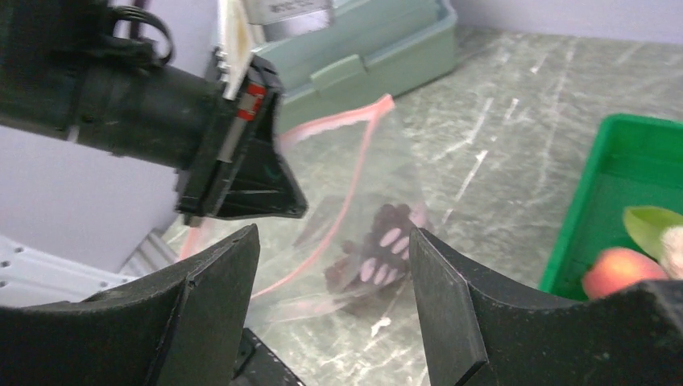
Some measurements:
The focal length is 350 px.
Query: Relative to my gripper, is the peach @ (615, 269) on the left or the right? Return JSON.
Result: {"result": "right"}
Query: For alignment with the green leaf @ (648, 221), is a left correction of the hand required? Return JSON.
Result: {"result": false}
Query: How far ahead along the tool axis is the peach @ (615, 269) from the TCP in centimeters? Return JSON.
Result: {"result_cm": 8.0}
Query: How far must the end effector move forward until its tips are level with the green leaf @ (648, 221) in centimeters? Return JSON.
Result: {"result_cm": 14.3}
